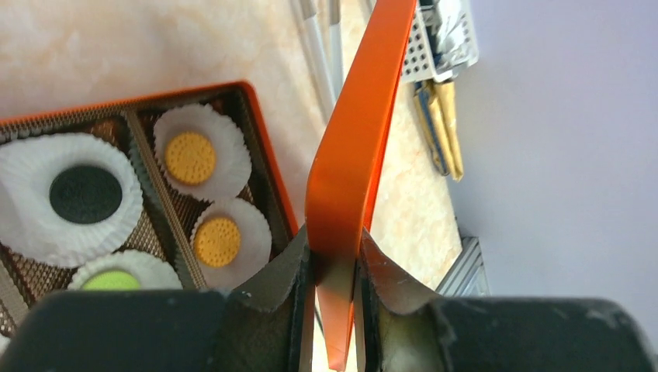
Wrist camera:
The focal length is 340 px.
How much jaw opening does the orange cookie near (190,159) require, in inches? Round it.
Looks like 2 in.

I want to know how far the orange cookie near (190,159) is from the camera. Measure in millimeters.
About 311 mm.

